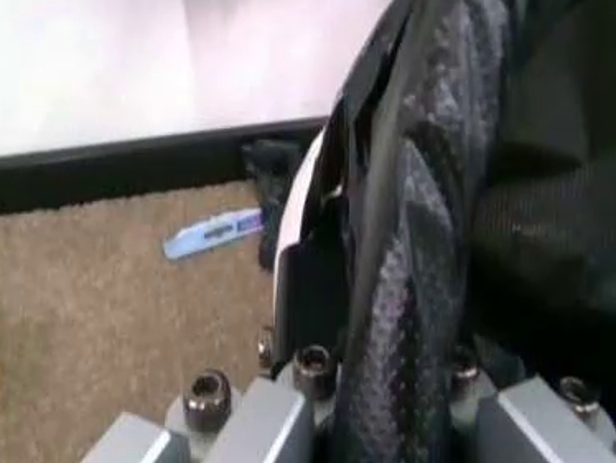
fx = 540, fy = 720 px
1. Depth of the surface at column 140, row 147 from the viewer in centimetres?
51.6 centimeters
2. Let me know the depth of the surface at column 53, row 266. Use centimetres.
48.6 centimeters
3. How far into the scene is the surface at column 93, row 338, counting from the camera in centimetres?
45.7 centimeters
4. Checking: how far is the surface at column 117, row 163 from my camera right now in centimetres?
51.6 centimeters
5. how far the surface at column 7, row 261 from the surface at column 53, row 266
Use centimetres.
4.0 centimeters
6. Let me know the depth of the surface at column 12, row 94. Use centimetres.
44.7 centimeters
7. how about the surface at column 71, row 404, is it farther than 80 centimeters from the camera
no
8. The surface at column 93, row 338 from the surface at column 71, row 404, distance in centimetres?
4.8 centimeters
